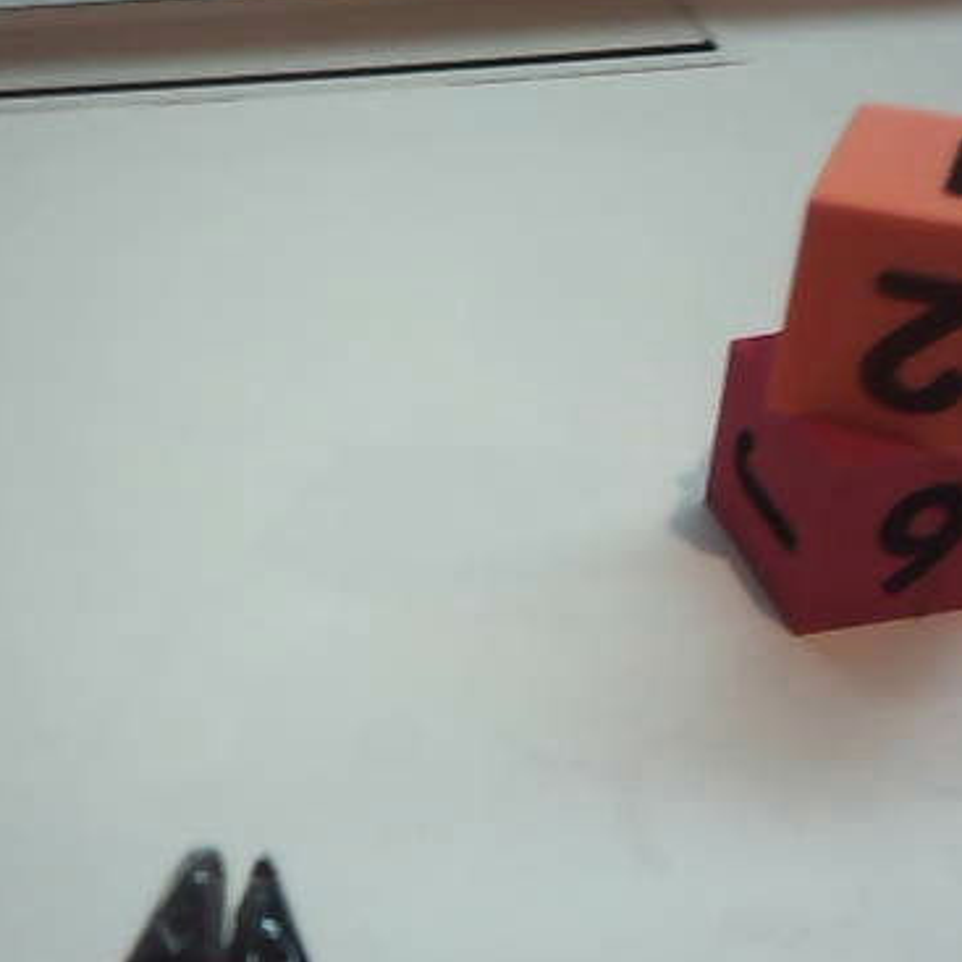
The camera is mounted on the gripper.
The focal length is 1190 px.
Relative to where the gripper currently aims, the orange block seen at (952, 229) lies 4.7 in right and 0.2 in up.
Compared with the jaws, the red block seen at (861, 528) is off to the right.
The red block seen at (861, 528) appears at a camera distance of 10.1 in.
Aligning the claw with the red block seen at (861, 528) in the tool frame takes 4.6 in right and 2.5 in down.
